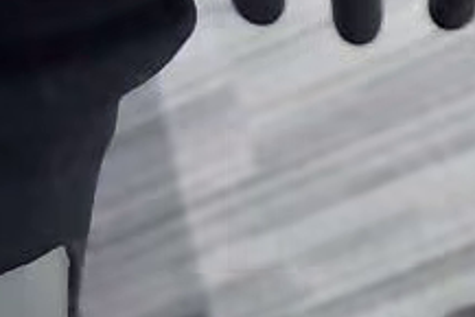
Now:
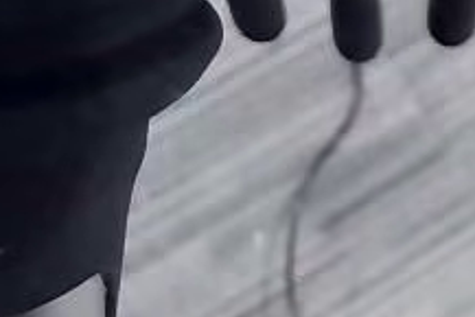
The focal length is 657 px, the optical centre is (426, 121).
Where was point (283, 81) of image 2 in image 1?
out of view
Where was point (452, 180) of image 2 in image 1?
out of view
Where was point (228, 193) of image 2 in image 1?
out of view
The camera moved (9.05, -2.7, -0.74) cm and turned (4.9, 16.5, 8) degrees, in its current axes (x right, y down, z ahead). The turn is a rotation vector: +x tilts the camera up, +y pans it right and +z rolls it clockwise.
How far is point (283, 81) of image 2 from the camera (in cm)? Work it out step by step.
In image 1: out of view, so can't triangulate
Depth by eye ≈ 62.7 cm
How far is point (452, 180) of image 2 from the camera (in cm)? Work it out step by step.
In image 1: out of view, so can't triangulate
Depth by eye ≈ 59.3 cm
